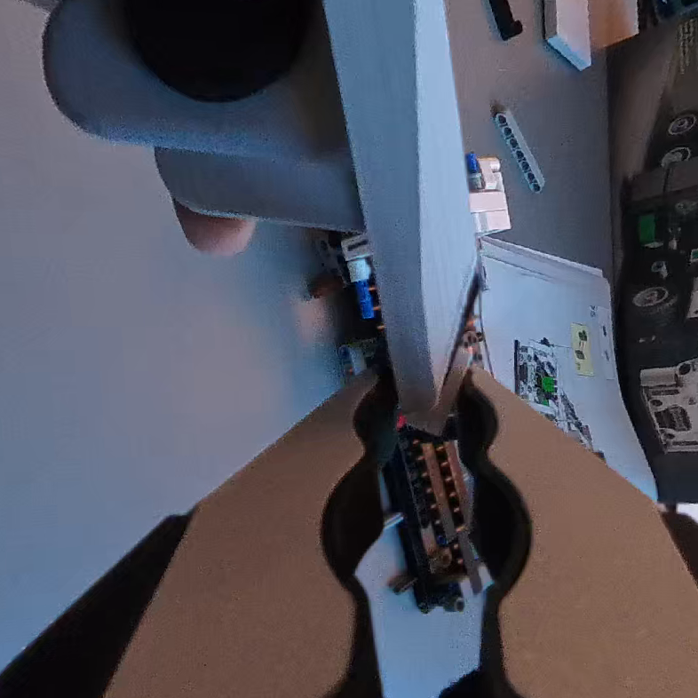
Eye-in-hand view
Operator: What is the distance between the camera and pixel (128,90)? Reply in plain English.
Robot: Seen from the camera, pixel (128,90) lies at a depth of 11.6 cm.
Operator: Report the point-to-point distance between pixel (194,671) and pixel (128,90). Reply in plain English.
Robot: The estimated distance from pixel (128,90) to pixel (194,671) is 8.4 cm.
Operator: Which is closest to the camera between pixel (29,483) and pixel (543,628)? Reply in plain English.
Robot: For pixel (29,483) versus pixel (543,628), closer to the camera is pixel (543,628).
